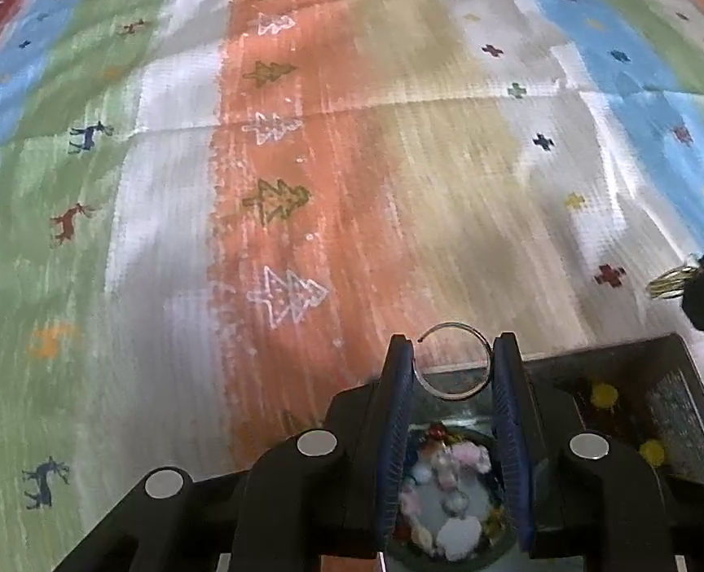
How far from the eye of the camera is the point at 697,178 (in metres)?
0.325

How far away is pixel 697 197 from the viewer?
315 mm

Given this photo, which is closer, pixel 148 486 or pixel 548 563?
pixel 148 486

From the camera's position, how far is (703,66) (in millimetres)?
418

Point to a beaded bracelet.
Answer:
(455,495)

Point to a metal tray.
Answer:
[679, 385]

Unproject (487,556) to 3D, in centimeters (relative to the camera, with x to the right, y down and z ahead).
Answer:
(5.4, 12.3, 19.5)

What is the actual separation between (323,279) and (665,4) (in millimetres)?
602

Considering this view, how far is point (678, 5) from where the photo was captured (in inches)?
19.71

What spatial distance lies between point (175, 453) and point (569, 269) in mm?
243

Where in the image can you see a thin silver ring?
[455,336]

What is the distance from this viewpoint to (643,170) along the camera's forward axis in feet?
1.066

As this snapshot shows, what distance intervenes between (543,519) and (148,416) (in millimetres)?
210

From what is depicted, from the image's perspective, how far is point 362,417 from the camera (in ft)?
0.311

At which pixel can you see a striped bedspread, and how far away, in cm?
(321,100), 35.5 cm

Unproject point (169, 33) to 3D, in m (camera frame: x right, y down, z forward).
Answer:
(-0.181, -0.224, 0.402)

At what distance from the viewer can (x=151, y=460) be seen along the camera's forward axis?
0.216m

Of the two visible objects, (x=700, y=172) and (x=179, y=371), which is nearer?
(x=179, y=371)

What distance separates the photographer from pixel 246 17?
1.355 ft

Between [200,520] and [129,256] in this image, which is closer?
[200,520]

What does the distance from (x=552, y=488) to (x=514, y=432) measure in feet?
0.046

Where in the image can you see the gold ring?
(671, 279)
